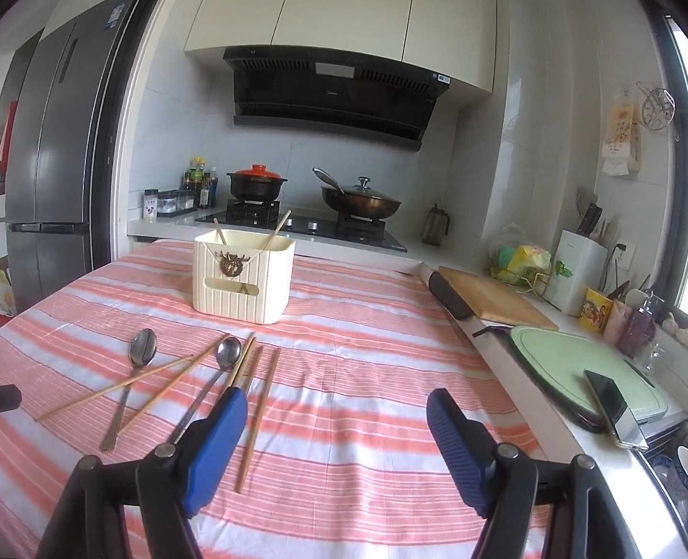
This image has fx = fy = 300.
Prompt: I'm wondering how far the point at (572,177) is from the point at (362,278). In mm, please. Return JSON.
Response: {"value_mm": 819}

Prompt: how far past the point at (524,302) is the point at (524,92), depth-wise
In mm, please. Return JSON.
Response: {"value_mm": 158}

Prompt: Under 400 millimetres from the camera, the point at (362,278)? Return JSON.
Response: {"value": false}

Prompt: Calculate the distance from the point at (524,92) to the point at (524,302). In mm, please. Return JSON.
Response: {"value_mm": 836}

